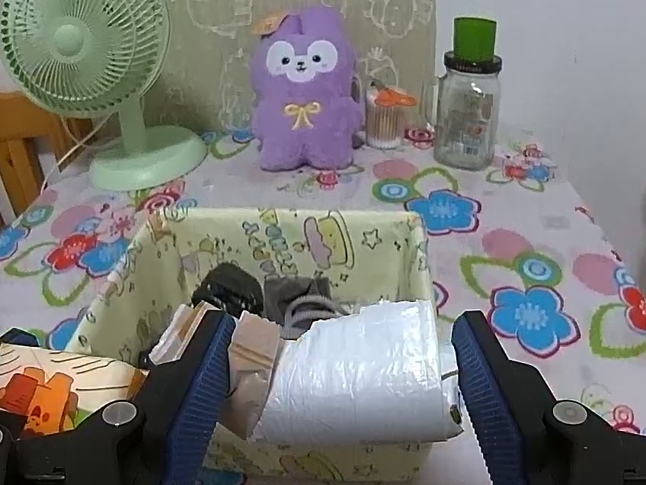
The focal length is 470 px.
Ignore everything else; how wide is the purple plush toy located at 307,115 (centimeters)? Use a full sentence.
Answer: In reality, the purple plush toy located at 307,115 is 12.6 centimeters wide.
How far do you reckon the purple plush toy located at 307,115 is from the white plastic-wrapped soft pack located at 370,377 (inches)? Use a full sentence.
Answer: Going straight from the purple plush toy located at 307,115 to the white plastic-wrapped soft pack located at 370,377 covers 19.1 inches.
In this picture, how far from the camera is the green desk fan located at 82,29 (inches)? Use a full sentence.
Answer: The range from the camera to the green desk fan located at 82,29 is 16.4 inches.
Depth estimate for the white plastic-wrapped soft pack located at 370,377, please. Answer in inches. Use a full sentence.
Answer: From the lens, the white plastic-wrapped soft pack located at 370,377 is about 4.3 inches away.
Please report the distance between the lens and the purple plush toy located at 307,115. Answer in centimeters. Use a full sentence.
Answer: The camera sees the purple plush toy located at 307,115 at a depth of 56.9 centimeters.
